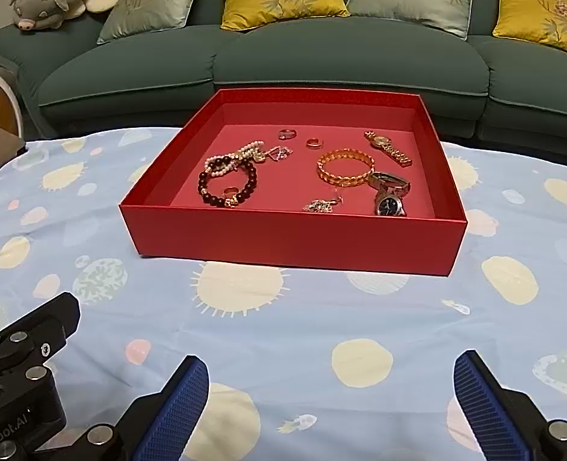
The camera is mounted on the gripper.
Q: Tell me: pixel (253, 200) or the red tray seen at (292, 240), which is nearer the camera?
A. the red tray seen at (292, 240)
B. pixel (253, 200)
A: A
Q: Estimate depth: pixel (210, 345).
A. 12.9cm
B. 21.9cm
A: B
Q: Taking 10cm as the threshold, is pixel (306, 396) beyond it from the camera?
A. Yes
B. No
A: A
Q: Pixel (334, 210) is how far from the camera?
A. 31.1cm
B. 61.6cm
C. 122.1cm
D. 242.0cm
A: A
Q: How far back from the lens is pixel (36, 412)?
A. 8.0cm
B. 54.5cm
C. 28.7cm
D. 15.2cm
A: A
